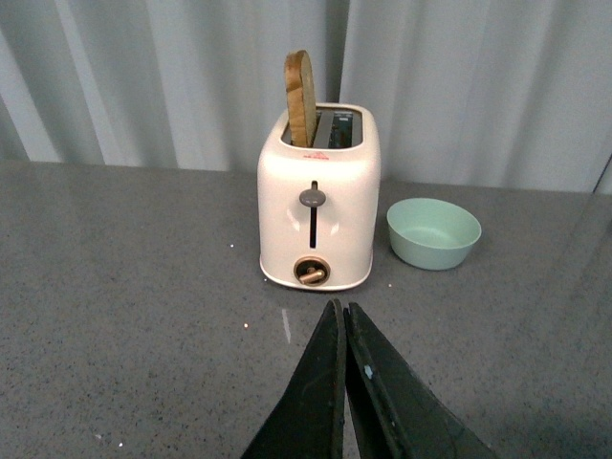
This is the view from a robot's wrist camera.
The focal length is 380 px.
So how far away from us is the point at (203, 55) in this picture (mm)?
606
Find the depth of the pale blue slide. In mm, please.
no pale blue slide in this image
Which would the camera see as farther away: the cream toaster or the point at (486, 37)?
point at (486, 37)
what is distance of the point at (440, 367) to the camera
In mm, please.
359
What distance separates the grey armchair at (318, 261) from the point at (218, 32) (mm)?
grey armchair not visible
